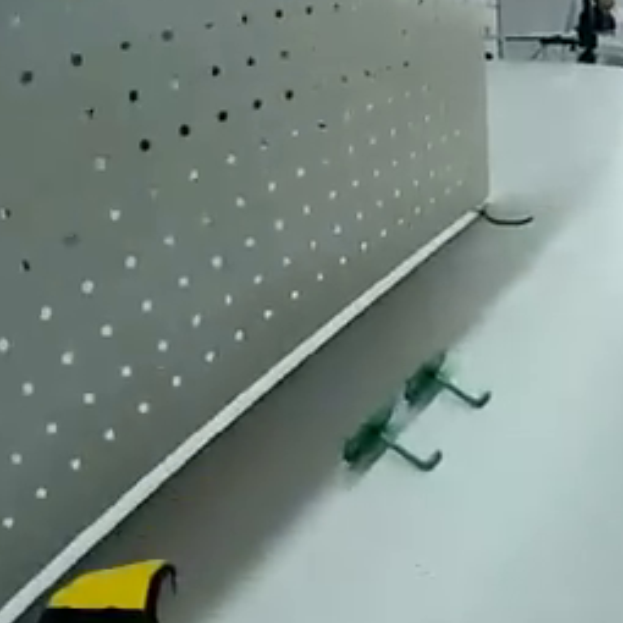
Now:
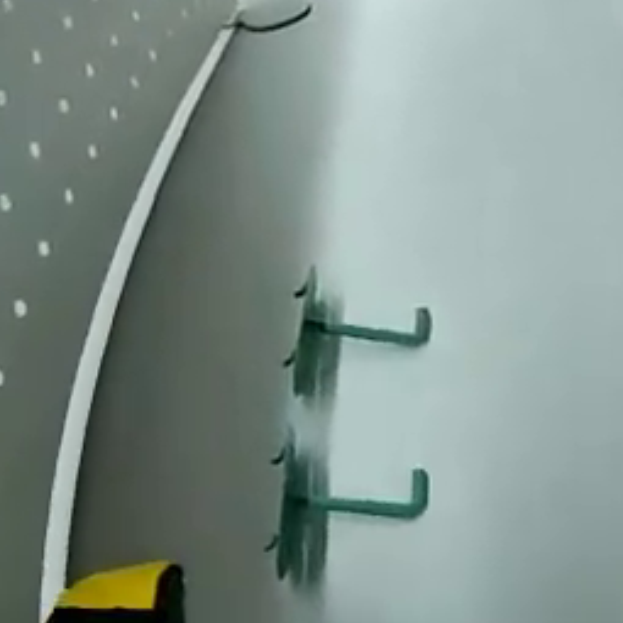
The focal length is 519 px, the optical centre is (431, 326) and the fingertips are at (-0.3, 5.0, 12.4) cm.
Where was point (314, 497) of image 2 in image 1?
[385, 438]
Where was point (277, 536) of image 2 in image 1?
[358, 438]
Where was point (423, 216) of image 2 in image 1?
[522, 353]
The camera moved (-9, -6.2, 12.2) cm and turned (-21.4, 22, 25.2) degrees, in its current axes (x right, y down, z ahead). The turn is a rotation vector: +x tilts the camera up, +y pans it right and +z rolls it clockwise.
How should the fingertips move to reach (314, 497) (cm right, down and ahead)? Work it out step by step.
Same point in image 1: (385, 438)
Lens distortion: small
Corrected for the turn = (385, 438) rotated by (21.4, -22, -25.2) degrees = (189, 304)
Shift in y = 304 − 497 = -193 px
Pixels from centre = 304 − 326 = -22 px
Depth = (focal length × move down − pixels from centre × move ahead) / shift = (519 × (-6.2) − (-22) × 12.2) / (-193) = (-3217.8 − (-268.4)) / (-193) = -2949.4 / (-193) = 15.3 cm
Right of the camera ≈ -3.7 cm
Down from the camera ≈ 5.4 cm
From the fingertips = (right, down, depth) − fingertips = (-3.7, 5.4, 15.3) − (-0.3, 5.0, 12.4) = (-3.4, 0.4, 2.9) cm
Would the fingertips close on that exact spot? no
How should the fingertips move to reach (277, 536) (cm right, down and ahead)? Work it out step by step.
Same point in image 1: (358, 438)
Lens distortion: large, but it has little effect on this depth
Corrected for the turn = (358, 438) rotated by (21.4, -22, -25.2) degrees = (160, 317)
Shift in y = 317 − 536 = -219 px
Pixels from centre = 317 − 326 = -9 px
Depth = (focal length × move down − pixels from centre × move ahead) / shift = (519 × (-6.2) − (-9) × 12.2) / (-219) = (-3217.8 − (-109.8)) / (-219) = -3108 / (-219) = 14.2 cm
Right of the camera ≈ -4.6 cm
Down from the camera ≈ 6.3 cm
From the fingertips = (right, down, depth) − fingertips = (-4.6, 6.3, 14.2) − (-0.3, 5.0, 12.4) = (-4.3, 1.3, 1.8) cm
Would the fingertips close on that exact spot? no
